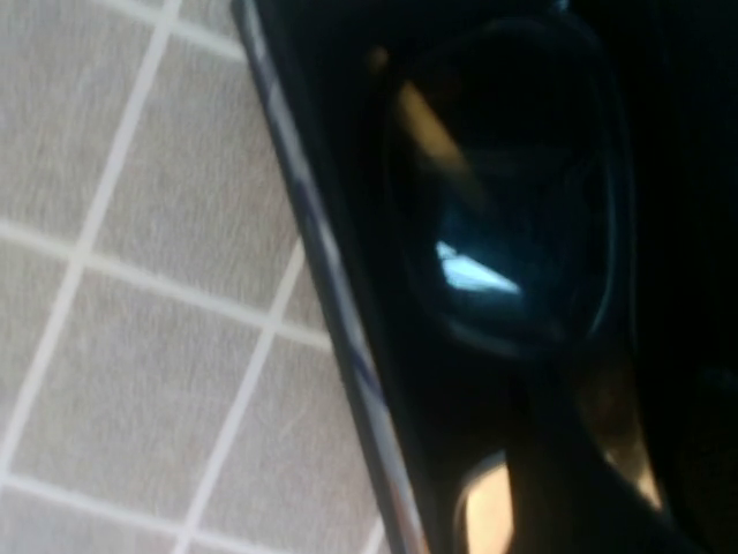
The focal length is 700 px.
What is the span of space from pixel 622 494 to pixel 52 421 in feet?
0.345

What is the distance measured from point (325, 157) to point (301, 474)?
0.066m

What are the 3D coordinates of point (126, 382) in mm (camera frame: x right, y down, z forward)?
(-46, 17, 136)

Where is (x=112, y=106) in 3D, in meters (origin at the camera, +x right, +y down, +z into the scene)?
(-0.046, -0.033, 0.126)

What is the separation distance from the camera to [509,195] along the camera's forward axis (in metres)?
0.127

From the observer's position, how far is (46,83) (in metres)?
0.124

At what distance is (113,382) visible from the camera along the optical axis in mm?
135

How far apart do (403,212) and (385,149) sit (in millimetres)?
12

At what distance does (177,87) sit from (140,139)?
0.038 ft

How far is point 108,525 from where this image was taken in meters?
0.140

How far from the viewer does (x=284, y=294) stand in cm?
13.8

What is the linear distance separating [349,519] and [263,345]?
43 mm

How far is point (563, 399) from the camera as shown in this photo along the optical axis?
0.334 ft

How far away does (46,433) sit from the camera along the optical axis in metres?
0.135

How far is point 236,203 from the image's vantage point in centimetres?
13.3

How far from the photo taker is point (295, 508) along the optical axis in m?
0.147

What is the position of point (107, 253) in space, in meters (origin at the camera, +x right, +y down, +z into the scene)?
(-0.048, -0.007, 0.131)
